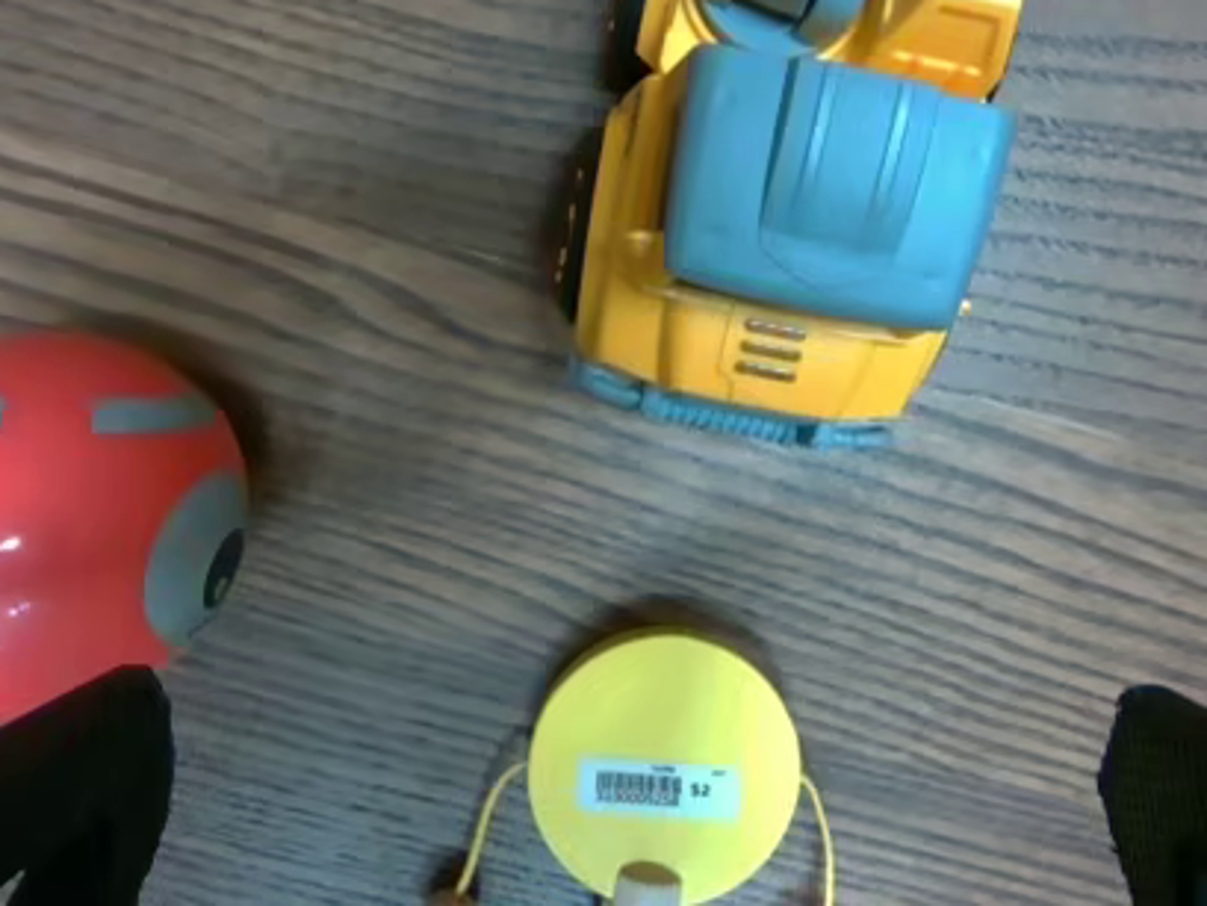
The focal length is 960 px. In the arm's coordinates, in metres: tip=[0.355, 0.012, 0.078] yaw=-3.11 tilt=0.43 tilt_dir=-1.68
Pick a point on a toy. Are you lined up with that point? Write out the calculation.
Toy: pixel (22, 512)
Where the gripper would land: (611, 542)
Error right in the image ≈ -0.077 m
Error up in the image ≈ 0.015 m
Image right, in the arm's axes = (cos(yaw), sin(yaw)) = (cos(-3.11), sin(-3.11)) = (-1.000, -0.032)
Image up, in the arm's axes = (-sin(yaw), cos(yaw)) = (0.032, -1.000)
Move = error right · image right + error up · image up = -0.077 · (-1.000, -0.032) + 0.015 · (0.032, -1.000) = (0.077, -0.013) m
Goal = tip + move = (0.355, 0.012) + (0.077, -0.013) = (0.432, -0.001) m
Distance to move = √(0.077² + (-0.013)²) = 0.078 m
Lined up (within 0.02 m)? 0.078 ≥ 0.02, so no
